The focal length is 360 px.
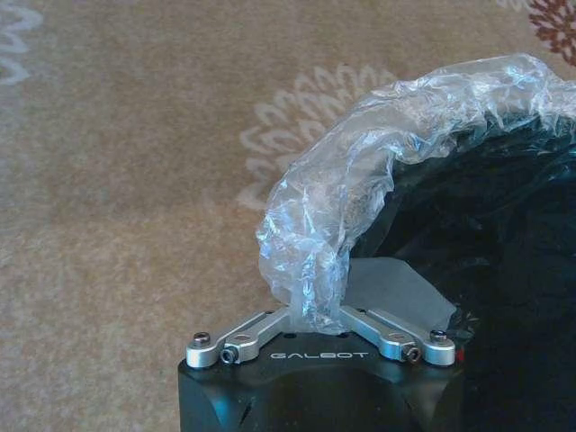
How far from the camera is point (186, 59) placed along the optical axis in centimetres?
55.6

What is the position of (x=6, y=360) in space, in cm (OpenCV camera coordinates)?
(-30.6, 15.1, 38.0)

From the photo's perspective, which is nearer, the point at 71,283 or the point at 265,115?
the point at 71,283

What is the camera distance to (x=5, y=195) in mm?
432

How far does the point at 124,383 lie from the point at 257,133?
14.82 inches

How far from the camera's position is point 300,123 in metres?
0.568

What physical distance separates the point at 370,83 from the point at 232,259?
0.402 meters

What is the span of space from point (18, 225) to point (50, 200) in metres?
0.045

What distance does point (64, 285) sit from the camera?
41.6cm

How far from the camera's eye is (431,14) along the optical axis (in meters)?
0.732

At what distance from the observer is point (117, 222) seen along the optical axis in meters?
0.453

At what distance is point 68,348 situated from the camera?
1.303 ft

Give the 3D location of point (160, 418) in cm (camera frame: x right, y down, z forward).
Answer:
(-14.6, 22.3, 39.7)

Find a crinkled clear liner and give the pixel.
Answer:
(360, 198)

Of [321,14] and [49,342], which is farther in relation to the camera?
[321,14]

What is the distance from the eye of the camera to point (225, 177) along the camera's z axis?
509mm

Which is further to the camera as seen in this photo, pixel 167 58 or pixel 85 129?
pixel 167 58

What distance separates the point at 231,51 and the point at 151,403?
522mm
